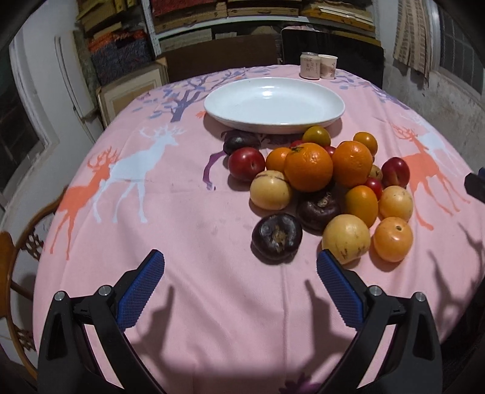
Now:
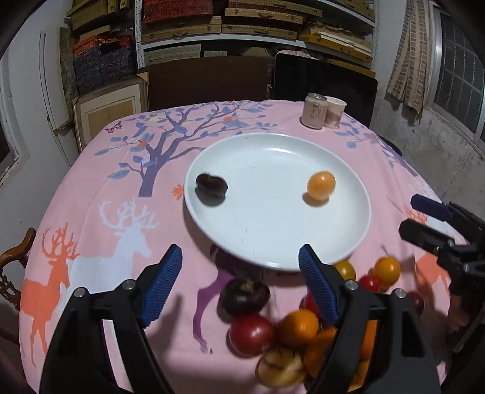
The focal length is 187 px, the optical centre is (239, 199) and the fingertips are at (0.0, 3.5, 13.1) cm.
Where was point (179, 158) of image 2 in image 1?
[201, 101]
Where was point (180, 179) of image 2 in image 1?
[202, 108]
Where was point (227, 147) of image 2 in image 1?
[235, 87]
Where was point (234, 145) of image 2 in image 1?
[240, 85]
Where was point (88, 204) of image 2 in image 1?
[130, 132]
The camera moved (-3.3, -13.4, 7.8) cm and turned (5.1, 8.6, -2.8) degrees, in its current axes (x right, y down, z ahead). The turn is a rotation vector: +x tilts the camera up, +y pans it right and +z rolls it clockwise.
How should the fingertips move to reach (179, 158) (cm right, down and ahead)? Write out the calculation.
Match in image 1: (201, 101)
Lens distortion: too large to triangulate
Depth by eye ≈ 32.3 cm
Right of the camera ≈ -11.0 cm
Down from the camera ≈ -7.4 cm
Offset = (right, down, depth) - fingertips = (-11.0, -7.4, 32.3) - (0.0, 3.5, 13.1) = (-11.0, -10.9, 19.2) cm
Would closing now pinch that exact spot? no
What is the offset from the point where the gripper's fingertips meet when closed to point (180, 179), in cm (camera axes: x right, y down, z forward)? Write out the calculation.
Match in image 1: (202, 108)
Lens distortion: too large to triangulate
Depth by eye ≈ 28.3 cm
Right of the camera ≈ -9.3 cm
Down from the camera ≈ -3.2 cm
Offset = (right, down, depth) - fingertips = (-9.3, -3.2, 28.3) - (0.0, 3.5, 13.1) = (-9.3, -6.7, 15.2) cm
Would closing now pinch that exact spot? no
